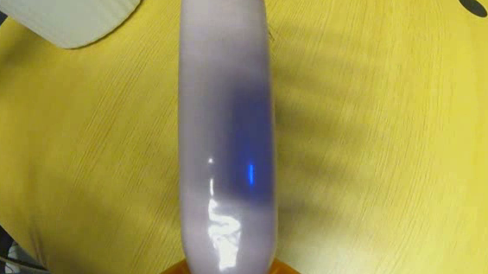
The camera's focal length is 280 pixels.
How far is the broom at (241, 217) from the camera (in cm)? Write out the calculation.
Actual size ≈ 3.4 cm
Edge pixels: (180, 220), (276, 216)
Size in the image = √((276 − 180)² + (220 − 216)²) = 96 px
Depth = focal length × actual size ÷ size in the image = 280 × 3.4 ÷ 96 = 9.9 cm
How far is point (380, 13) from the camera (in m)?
0.20
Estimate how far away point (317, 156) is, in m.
0.19
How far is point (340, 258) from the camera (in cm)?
18.2
